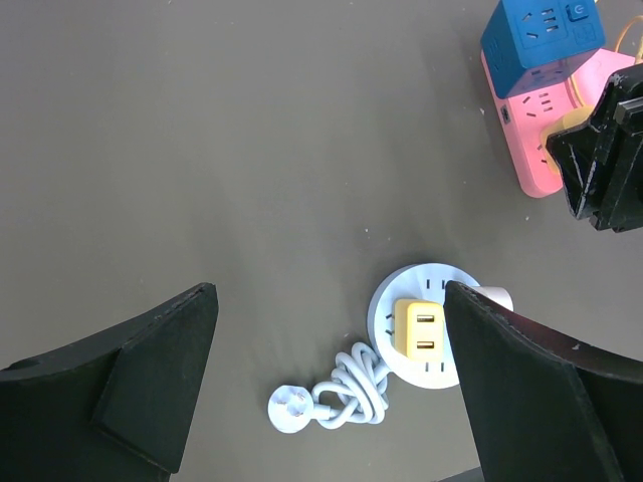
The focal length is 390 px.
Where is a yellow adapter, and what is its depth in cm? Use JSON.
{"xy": [420, 329], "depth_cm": 26.7}
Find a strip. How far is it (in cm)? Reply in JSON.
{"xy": [543, 115], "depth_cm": 32.8}
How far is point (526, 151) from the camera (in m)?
0.329
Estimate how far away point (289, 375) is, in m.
0.333
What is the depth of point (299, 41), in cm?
35.5
